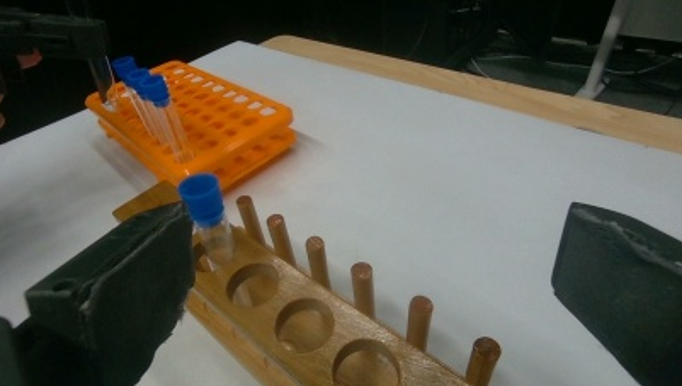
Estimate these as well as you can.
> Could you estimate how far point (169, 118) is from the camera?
27.6 cm.
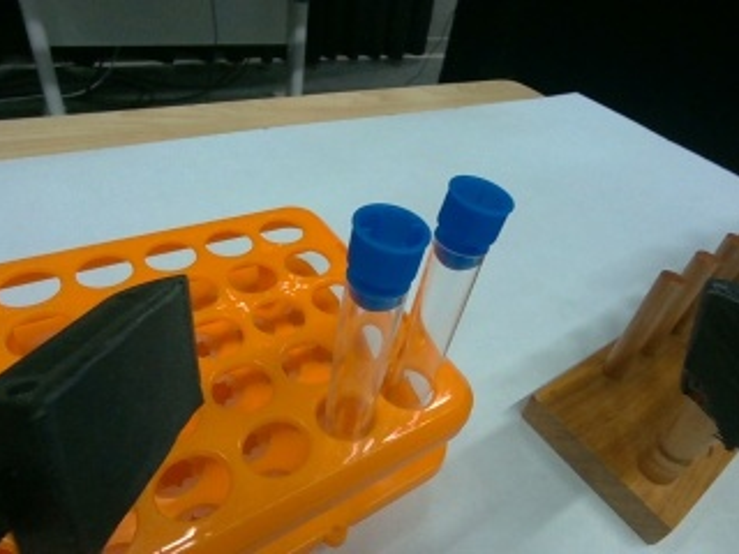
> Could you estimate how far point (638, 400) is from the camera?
21.3 cm.
